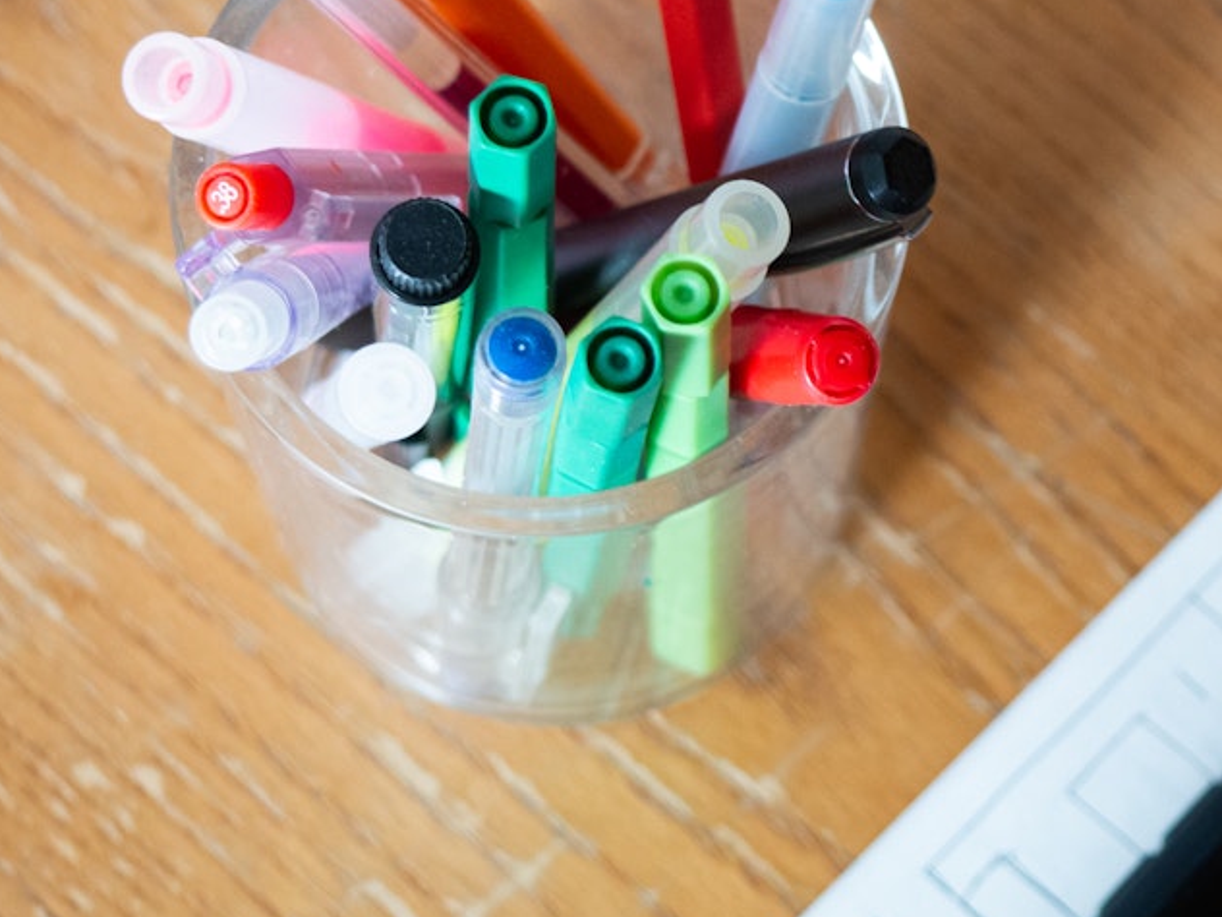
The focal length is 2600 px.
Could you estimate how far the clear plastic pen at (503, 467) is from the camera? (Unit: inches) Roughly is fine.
Roughly 12 in from the viewpoint.

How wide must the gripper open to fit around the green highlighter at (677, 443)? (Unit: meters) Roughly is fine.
0.01 m, roughly.

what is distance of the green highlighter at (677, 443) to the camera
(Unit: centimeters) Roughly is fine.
Close to 29 cm.

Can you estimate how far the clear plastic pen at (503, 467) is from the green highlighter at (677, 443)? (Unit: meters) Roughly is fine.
0.02 m or so.

